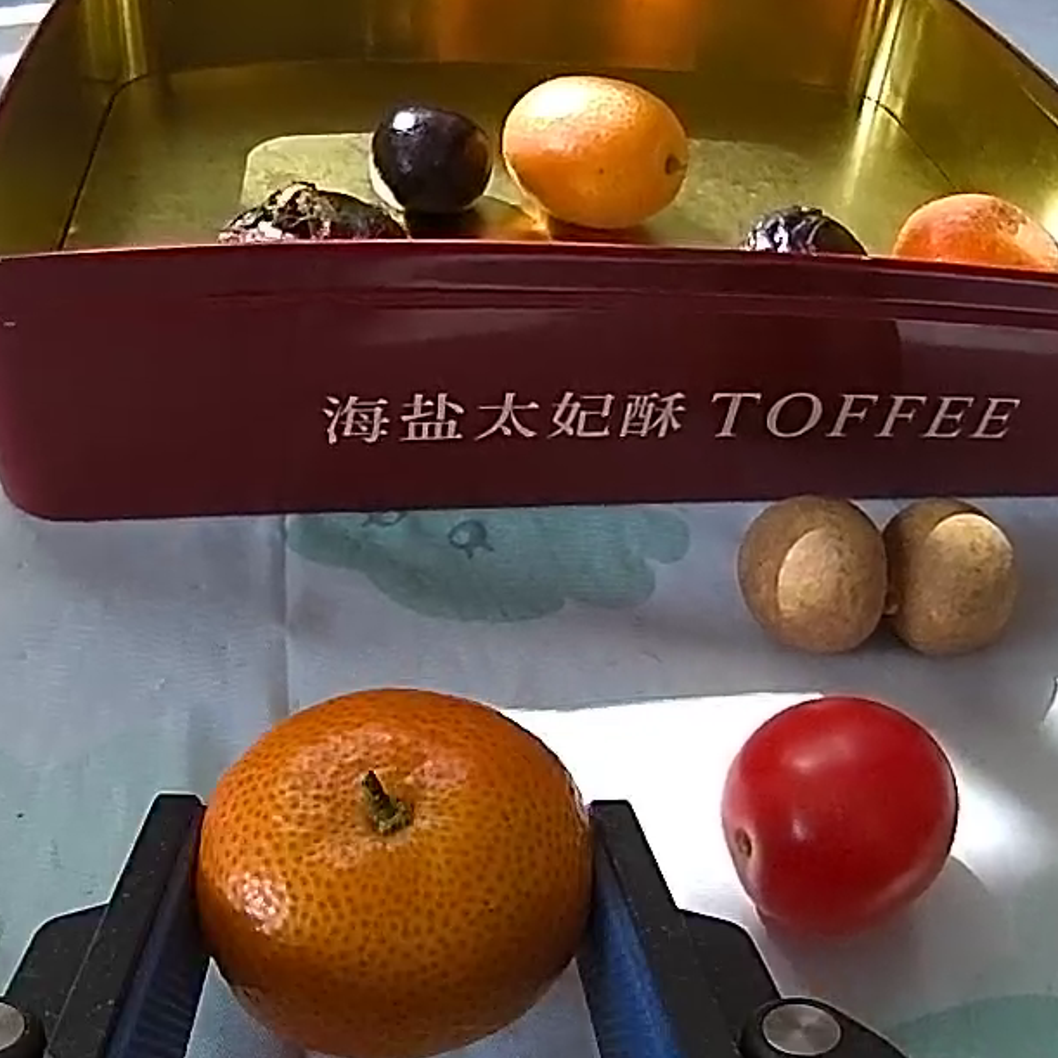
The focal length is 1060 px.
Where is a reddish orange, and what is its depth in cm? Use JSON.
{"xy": [397, 847], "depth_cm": 9.5}
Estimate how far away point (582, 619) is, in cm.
16.3
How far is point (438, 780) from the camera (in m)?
0.10
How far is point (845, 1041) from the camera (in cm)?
7.2
